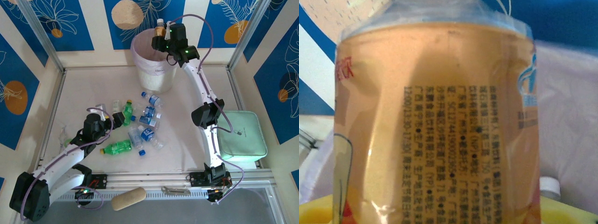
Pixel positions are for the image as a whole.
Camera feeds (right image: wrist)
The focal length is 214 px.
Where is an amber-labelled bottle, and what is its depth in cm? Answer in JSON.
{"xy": [435, 131], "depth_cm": 5.3}
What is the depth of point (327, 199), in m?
0.076
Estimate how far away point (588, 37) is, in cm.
20.2
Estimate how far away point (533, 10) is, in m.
0.198
